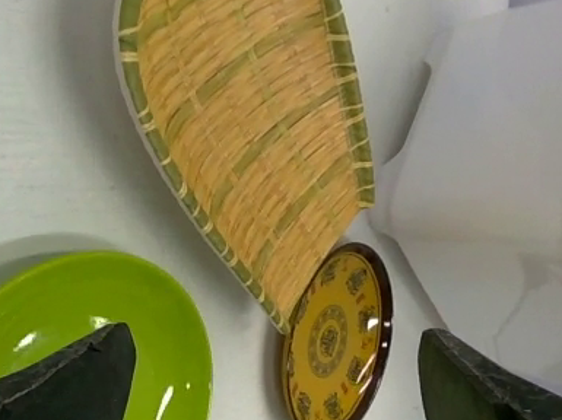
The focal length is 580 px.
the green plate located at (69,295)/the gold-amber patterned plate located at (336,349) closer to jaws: The green plate
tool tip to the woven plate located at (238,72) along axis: 20.1 centimeters
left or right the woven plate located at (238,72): Left
